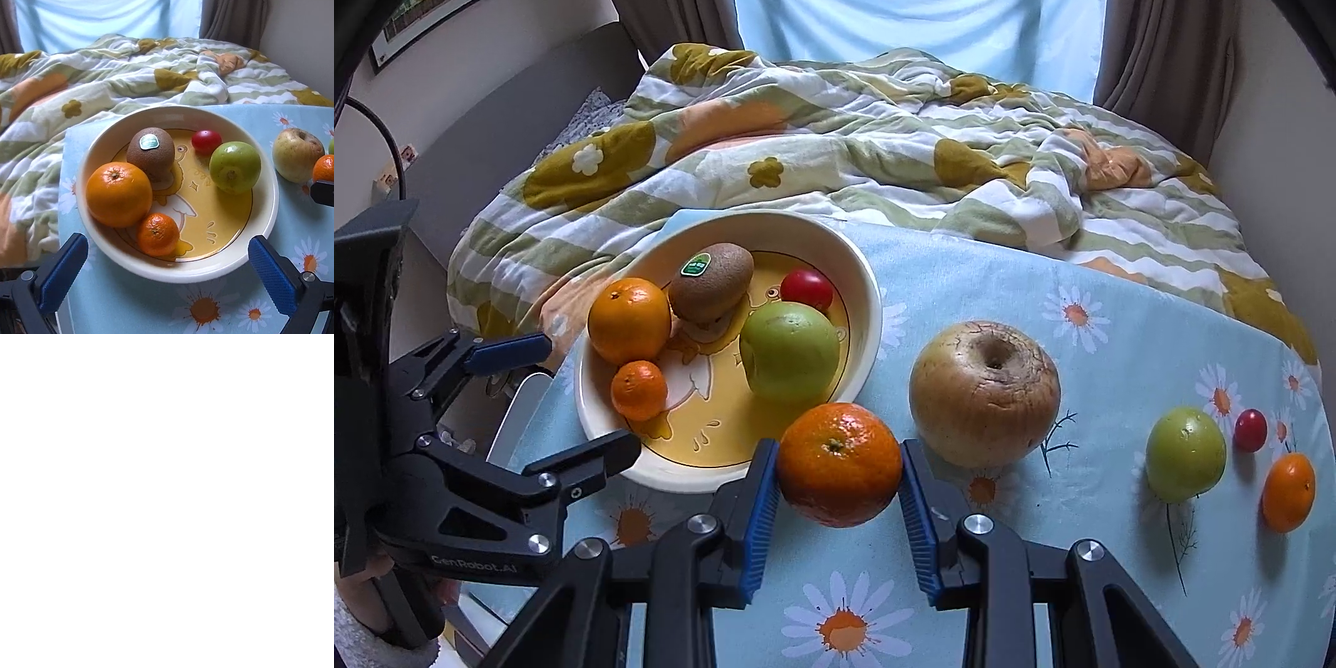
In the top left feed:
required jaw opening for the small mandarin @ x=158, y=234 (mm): 34
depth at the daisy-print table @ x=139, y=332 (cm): 12.7
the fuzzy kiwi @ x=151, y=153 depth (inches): 7.0
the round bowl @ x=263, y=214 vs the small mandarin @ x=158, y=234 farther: round bowl
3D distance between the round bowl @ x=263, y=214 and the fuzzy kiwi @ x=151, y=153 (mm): 122
